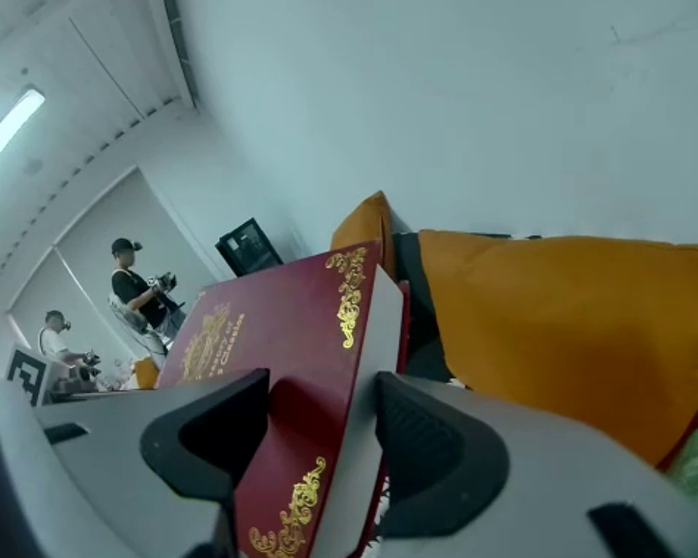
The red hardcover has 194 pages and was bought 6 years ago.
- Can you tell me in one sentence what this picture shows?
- A gripper is holding a thick dark red book with gold decoration, with orange cushions beside it and two people in the background.
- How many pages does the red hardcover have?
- The red hardcover has 194 pages.
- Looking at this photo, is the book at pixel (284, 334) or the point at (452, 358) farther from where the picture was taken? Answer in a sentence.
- My answer is the point at (452, 358).
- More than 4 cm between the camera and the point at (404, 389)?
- yes
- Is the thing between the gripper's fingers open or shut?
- Shut
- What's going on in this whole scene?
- In a pale-walled room, a gripper's two dark fingers hold a thick red hardcover with ornate gold corners. Orange cushions rest against the wall on the right. In the background on the left, two people wearing headgear are holding devices in their hands.
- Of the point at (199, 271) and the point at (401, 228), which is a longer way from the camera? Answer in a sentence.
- It would be the point at (199, 271).
